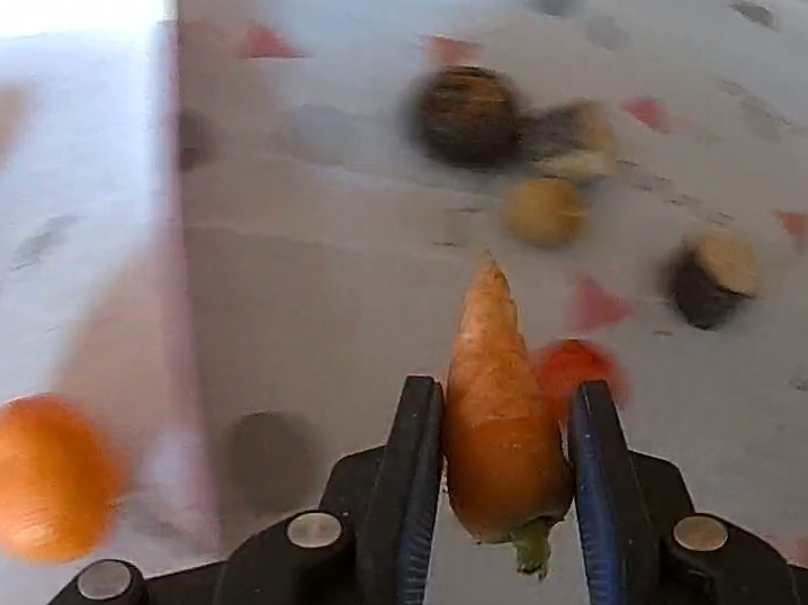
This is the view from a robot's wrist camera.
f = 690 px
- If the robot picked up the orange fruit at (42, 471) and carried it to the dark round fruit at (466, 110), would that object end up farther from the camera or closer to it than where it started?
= farther
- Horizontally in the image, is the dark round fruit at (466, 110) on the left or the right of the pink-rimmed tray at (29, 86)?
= right
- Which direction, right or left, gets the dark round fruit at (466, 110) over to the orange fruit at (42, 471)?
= left
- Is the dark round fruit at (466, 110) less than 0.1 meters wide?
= yes
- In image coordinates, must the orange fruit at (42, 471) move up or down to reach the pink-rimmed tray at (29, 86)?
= up
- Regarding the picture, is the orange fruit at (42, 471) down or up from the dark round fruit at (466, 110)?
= down
